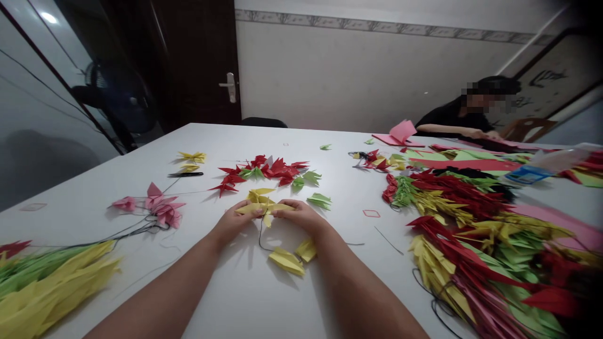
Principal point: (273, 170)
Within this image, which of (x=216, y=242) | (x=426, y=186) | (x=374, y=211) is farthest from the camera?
(x=426, y=186)

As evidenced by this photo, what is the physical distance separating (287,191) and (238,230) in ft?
0.67

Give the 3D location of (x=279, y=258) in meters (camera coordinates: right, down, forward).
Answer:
(0.010, 0.208, 0.264)

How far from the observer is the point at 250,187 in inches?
17.94

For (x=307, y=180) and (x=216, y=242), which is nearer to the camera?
(x=216, y=242)

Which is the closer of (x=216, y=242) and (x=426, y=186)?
(x=216, y=242)

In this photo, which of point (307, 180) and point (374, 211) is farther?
point (307, 180)

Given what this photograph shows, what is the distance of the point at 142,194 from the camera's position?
409mm

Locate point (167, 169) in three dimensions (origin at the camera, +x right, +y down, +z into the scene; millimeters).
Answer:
(-368, -5, 516)

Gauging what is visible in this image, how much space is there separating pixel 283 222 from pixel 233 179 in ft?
0.73

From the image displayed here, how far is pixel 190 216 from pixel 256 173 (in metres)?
0.24

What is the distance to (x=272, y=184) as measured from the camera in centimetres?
46.7

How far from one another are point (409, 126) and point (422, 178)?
63.7 centimetres

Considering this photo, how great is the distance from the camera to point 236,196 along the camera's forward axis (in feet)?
1.37

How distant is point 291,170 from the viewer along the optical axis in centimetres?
51.9

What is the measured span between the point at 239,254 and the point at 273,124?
4.255 feet

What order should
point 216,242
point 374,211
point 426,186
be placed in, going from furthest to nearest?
point 426,186
point 374,211
point 216,242

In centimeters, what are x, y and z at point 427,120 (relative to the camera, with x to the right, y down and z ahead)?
(134.9, -58.1, 129.9)

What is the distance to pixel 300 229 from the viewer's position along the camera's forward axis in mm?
326

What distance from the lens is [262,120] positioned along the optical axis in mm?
1411

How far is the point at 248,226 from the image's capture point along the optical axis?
1.096 ft

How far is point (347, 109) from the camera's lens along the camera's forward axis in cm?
180.2

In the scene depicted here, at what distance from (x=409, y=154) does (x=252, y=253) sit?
3.177 ft
